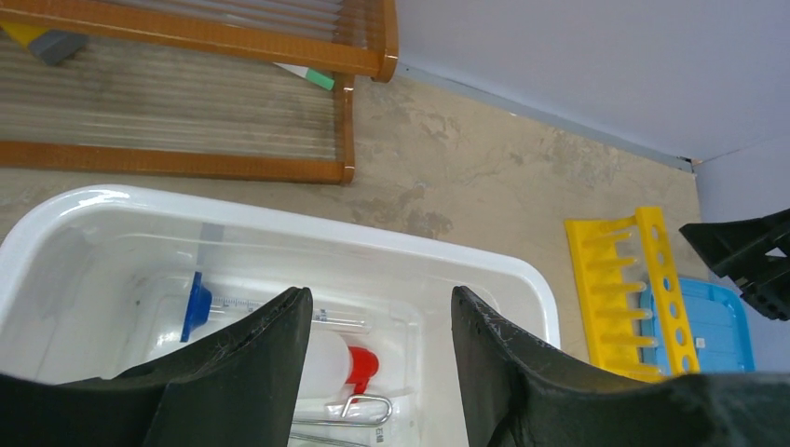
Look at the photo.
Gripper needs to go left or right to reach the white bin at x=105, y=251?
Left.
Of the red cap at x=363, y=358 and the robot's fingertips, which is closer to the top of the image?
The robot's fingertips.
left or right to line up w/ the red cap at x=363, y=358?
Left.
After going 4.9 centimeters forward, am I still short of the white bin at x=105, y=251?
Yes.
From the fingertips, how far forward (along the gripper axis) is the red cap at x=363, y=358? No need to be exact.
8 centimeters.
